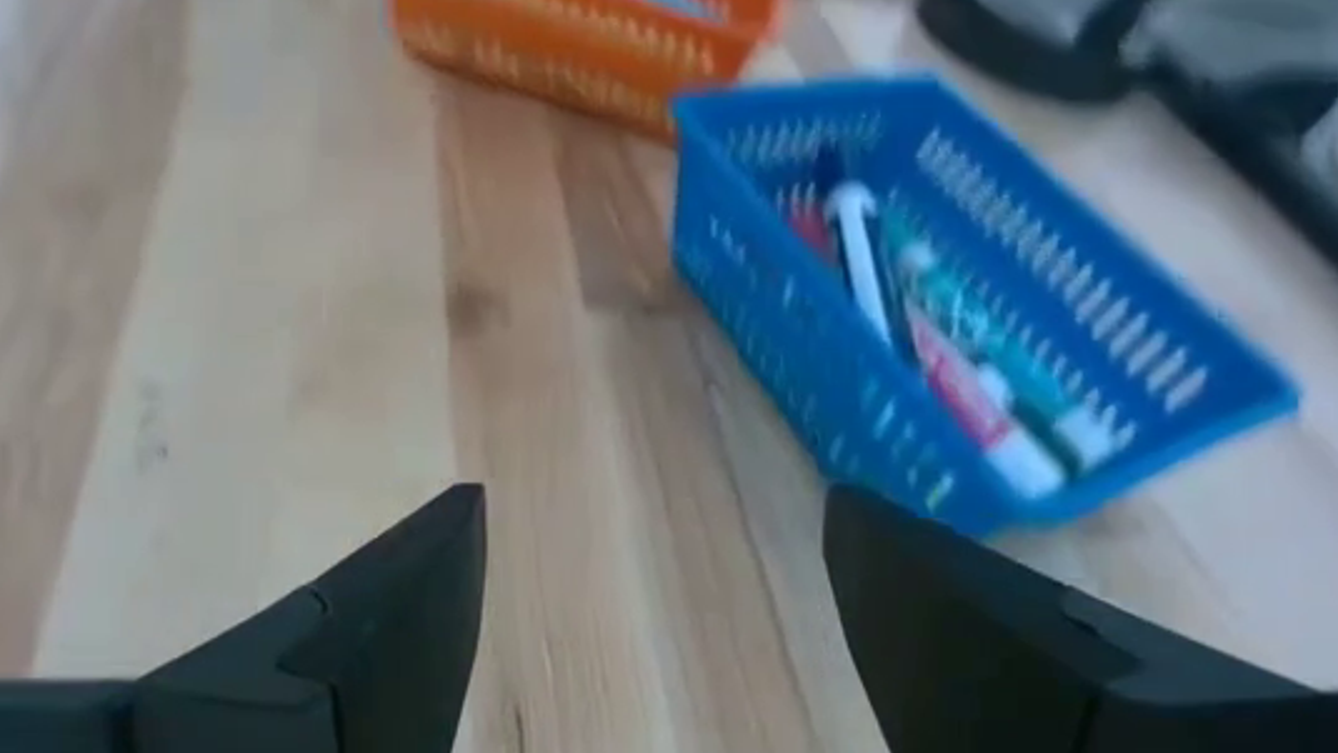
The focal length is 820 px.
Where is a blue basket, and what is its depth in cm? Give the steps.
Location: (1174, 381)
Edge pixels: (679, 101), (1127, 486)
Size in pixels = sqrt((1127 - 679)**2 + (486 - 101)**2) = 591 px
True size ~ 15.3 cm
Depth = focal length * true size / size in pixels = 820 * 15.3 / 591 = 21.2 cm
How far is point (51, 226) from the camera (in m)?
0.236
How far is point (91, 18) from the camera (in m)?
0.305
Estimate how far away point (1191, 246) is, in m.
0.356
